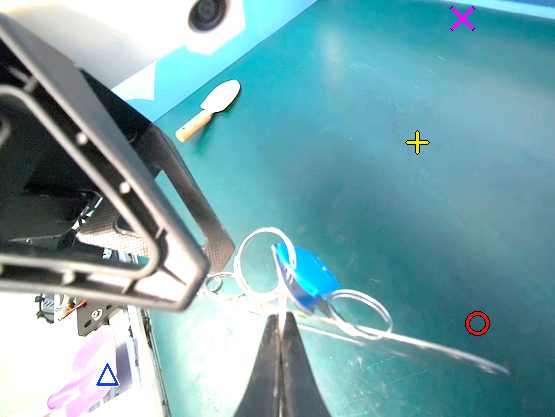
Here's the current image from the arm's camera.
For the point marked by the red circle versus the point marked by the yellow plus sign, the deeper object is the point marked by the yellow plus sign.
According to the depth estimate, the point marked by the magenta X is 39.5 cm from the camera.
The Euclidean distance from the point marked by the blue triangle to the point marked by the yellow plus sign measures 46.5 cm.
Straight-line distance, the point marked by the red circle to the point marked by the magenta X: 47.5 cm.
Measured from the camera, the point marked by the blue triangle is 27.7 cm away.
